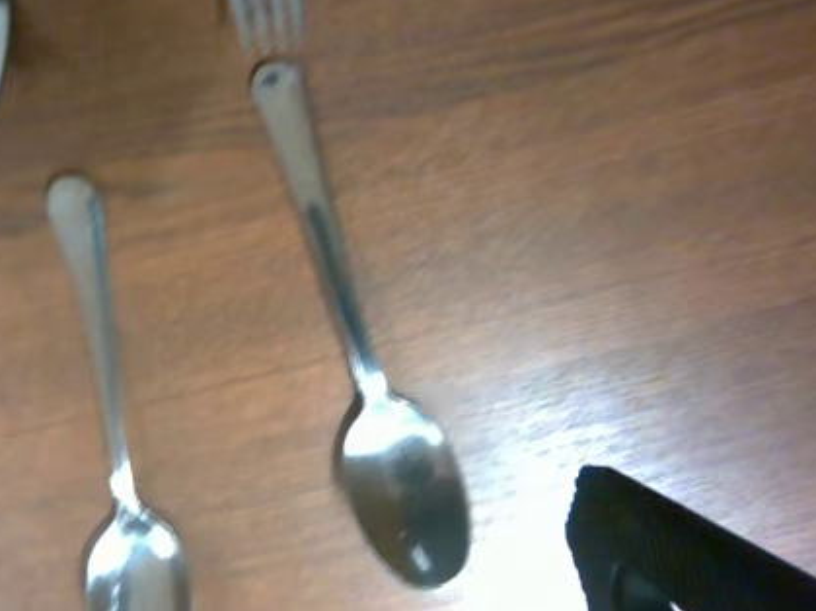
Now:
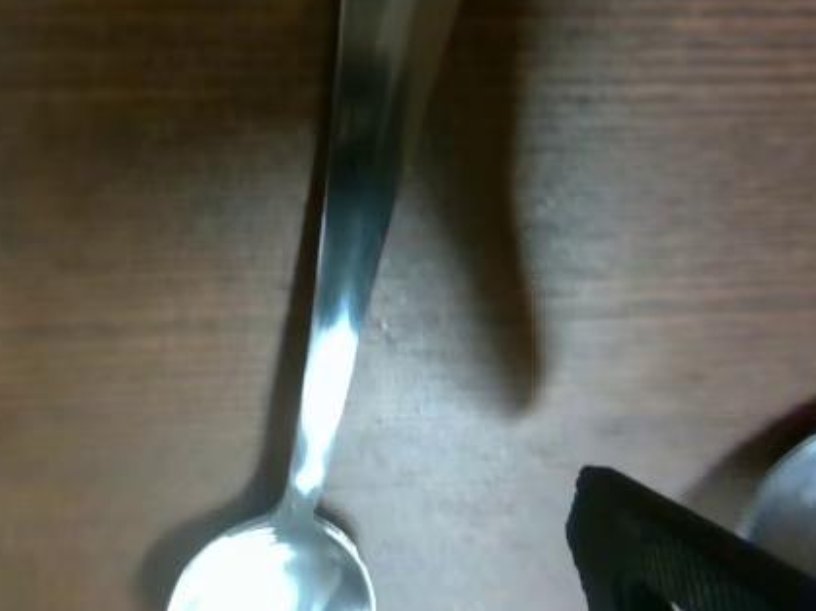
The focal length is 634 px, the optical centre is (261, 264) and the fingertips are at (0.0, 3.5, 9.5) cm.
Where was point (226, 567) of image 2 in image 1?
[103, 564]
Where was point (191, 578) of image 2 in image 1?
[90, 576]
